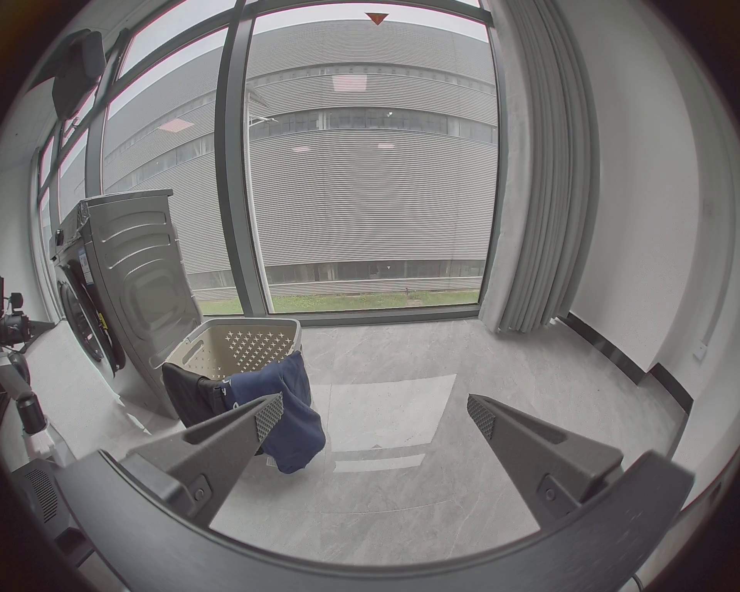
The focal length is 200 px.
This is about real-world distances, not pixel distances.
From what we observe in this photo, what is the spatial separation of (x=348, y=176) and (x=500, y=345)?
1.197 m

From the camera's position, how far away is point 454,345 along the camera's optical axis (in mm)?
992

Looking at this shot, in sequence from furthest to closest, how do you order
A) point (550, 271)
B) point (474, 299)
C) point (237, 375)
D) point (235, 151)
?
point (474, 299), point (550, 271), point (235, 151), point (237, 375)

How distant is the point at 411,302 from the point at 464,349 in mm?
440

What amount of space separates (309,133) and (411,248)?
2.665 feet

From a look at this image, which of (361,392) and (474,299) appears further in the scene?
(474,299)

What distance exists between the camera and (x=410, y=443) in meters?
0.548

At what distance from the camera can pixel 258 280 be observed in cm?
108.4

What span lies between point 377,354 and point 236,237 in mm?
902

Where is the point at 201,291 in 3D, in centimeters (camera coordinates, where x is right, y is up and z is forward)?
(-111.2, 2.6, 108.4)

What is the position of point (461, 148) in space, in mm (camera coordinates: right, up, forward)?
(492, 801, 877)

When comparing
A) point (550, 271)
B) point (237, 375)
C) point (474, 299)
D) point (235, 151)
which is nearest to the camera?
point (237, 375)

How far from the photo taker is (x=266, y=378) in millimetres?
365

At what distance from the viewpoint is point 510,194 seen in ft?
2.573

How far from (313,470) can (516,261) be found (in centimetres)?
118.0

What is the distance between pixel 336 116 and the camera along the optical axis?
0.772 metres

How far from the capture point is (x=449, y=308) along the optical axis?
125.3cm

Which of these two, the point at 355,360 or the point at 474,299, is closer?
the point at 355,360

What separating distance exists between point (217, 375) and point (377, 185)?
3.580 feet

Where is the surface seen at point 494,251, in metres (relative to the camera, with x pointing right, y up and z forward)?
(0.762, 0.275, 1.099)

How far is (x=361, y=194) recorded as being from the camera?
960 mm

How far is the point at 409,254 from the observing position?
44.11 inches

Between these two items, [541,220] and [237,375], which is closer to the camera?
[237,375]
